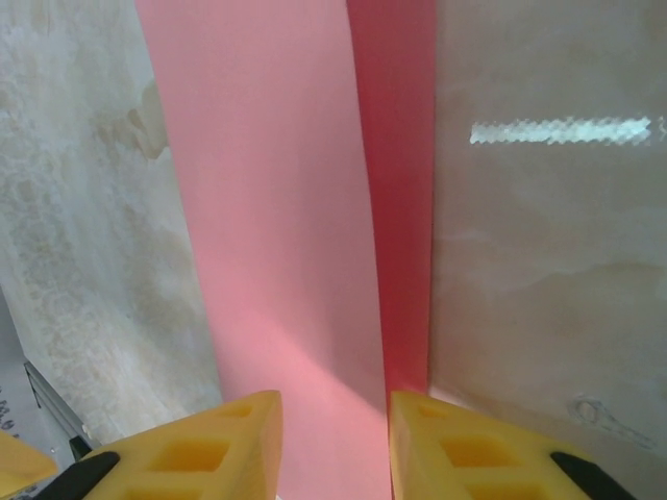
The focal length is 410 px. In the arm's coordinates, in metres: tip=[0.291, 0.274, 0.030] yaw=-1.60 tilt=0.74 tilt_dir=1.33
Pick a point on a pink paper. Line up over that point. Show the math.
Pink paper: pixel (255, 73)
Spot straight below the gripper: (382, 375)
Error right in the picture ≈ -0.041 m
Error up in the picture ≈ 0.075 m
Picture right, in the arm's axes = (cos(yaw), sin(yaw)) = (cos(-1.60), sin(-1.60)) = (-0.029, -1.000)
Picture up, in the arm's axes = (-sin(yaw), cos(yaw)) = (1.000, -0.029)
Move = error right × picture right + error up × picture up = -0.041 × (-0.029, -1.000) + 0.075 × (1.000, -0.029) = (0.076, 0.039) m
Goal = tip + move = (0.291, 0.274) + (0.076, 0.039) = (0.367, 0.313) m
Length of the move = √(0.076² + 0.039²) = 0.085 m
Lined up to begin with (within 0.02 m)? 0.085 ≥ 0.02, so no
